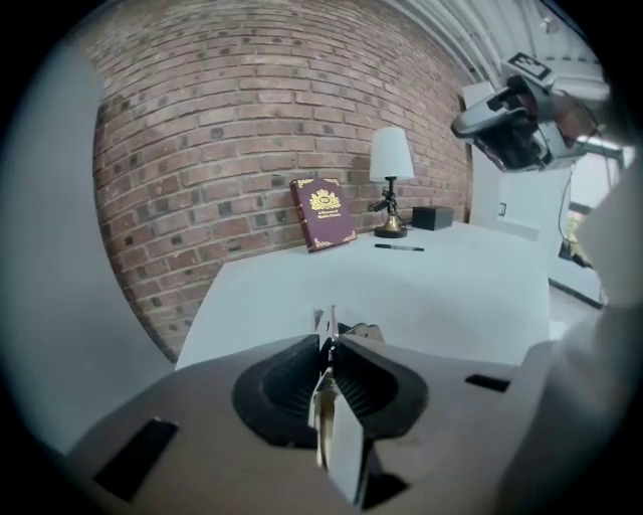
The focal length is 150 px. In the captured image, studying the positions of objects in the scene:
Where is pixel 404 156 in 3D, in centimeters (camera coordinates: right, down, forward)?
(26.3, -32.8, 40.5)

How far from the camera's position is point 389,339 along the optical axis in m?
0.157

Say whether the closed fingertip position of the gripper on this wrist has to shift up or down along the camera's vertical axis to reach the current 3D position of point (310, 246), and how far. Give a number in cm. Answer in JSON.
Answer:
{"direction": "up", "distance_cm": 8.2}

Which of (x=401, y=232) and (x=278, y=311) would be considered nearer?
(x=278, y=311)

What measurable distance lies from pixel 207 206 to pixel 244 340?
413 mm

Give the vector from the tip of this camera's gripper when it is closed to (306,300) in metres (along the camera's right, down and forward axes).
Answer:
(-0.036, 0.019, 0.136)

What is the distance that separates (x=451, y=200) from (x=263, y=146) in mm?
1254

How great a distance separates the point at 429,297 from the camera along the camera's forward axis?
212 mm

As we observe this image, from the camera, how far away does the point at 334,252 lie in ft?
1.419

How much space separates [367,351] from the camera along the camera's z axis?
0.241 ft

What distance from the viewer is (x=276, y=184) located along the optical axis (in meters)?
0.443

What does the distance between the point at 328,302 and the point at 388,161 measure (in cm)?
46.4

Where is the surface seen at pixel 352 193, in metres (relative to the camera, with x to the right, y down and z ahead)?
(0.112, -0.248, 0.558)

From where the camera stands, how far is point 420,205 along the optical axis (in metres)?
0.750

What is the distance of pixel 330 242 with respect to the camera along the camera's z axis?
0.432 metres

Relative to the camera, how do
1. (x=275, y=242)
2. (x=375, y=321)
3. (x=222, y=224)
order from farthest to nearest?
1. (x=275, y=242)
2. (x=222, y=224)
3. (x=375, y=321)

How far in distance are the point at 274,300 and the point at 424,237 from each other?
53.8 centimetres

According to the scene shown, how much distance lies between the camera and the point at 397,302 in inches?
8.46

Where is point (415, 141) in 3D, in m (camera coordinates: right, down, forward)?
(0.482, -0.608, 0.606)

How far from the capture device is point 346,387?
8.3 cm

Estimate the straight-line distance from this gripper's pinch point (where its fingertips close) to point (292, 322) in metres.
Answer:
0.111

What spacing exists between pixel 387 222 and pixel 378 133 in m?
0.320

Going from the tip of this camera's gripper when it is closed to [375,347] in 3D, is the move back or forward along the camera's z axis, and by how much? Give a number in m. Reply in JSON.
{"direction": "back", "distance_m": 0.033}

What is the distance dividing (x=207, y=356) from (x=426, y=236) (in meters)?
0.678

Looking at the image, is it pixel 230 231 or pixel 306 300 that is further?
pixel 230 231

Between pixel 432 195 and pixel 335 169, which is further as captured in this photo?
pixel 432 195

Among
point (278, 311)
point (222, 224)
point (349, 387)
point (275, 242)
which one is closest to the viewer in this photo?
point (349, 387)
